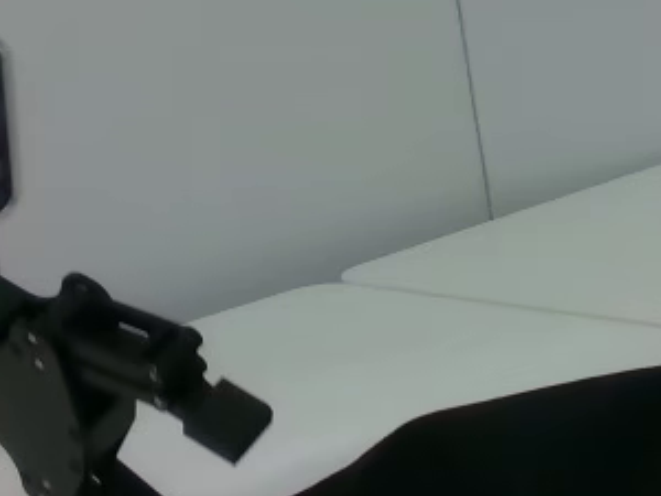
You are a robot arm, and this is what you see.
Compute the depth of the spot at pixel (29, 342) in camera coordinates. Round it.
~0.42 m
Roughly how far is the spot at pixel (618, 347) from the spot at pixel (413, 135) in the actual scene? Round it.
~0.39 m
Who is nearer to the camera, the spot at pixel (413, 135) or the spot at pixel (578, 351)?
The spot at pixel (578, 351)
